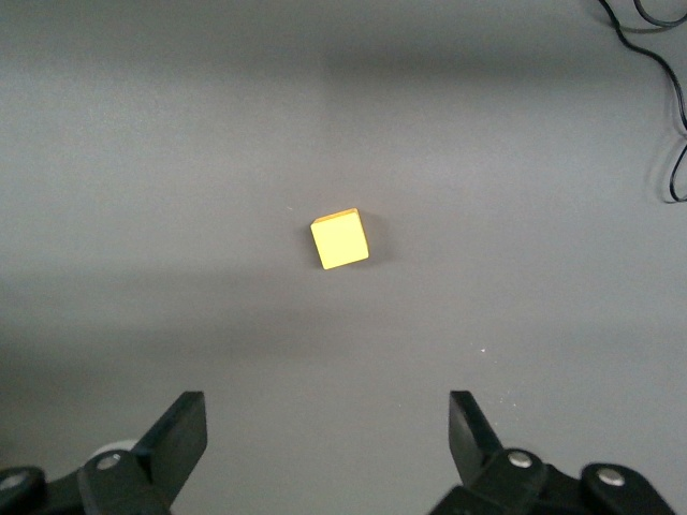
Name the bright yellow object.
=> A yellow block
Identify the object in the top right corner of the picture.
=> It is a thin black cable.
Estimate the camera's range to the surface at <486, 119>.
=> 45.0 cm or so.
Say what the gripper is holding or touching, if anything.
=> Nothing
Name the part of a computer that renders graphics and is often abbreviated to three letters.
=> The GPU
I want to know how far the block seen at <339, 239> is from the surface at <32, 187>.
=> Just about 36.4 cm.
camera to the surface at <349, 330> distance pls
=> It's about 50.4 cm away.
I need to know if the block seen at <339, 239> is closer than 20 cm to the camera. Yes or no?
=> no
